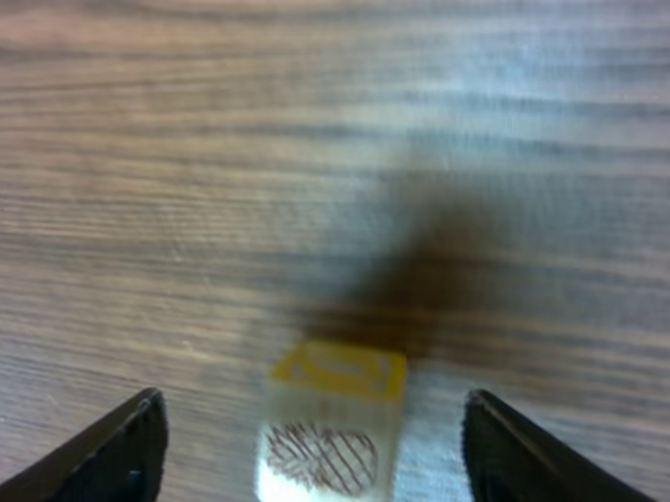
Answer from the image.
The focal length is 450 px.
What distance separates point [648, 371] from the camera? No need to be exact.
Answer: about 4 inches
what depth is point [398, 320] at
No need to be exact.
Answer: about 5 inches
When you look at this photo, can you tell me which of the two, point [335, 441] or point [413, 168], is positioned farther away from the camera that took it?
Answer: point [413, 168]
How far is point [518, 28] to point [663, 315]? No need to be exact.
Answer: about 3 inches
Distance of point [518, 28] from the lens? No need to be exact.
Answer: about 4 inches
